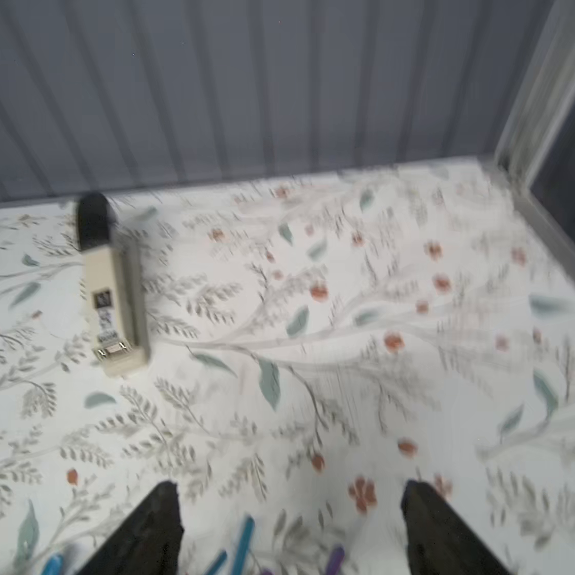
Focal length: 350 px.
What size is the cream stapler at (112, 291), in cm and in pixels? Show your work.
Physical size ≈ 15.7 cm
Endpoints: (102, 194), (122, 374)
Apparent size = √((122 − 102)² + (374 − 194)²) = 181 px
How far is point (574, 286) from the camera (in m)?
0.312
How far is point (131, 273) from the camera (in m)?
0.314
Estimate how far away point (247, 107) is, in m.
0.402
